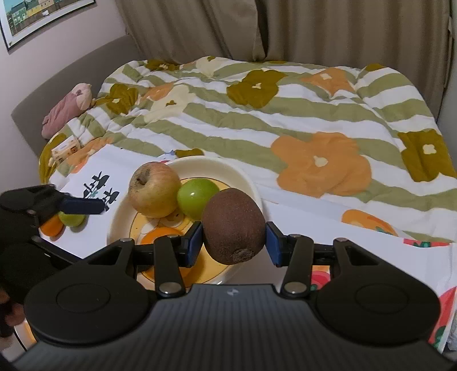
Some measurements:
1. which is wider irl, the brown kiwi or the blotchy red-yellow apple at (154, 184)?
blotchy red-yellow apple
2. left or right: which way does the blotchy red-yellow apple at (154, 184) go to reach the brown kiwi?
right
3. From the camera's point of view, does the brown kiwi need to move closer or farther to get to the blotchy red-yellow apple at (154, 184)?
farther
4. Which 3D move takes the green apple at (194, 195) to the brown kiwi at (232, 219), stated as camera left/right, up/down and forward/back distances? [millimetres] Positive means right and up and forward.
(42, -5, -105)
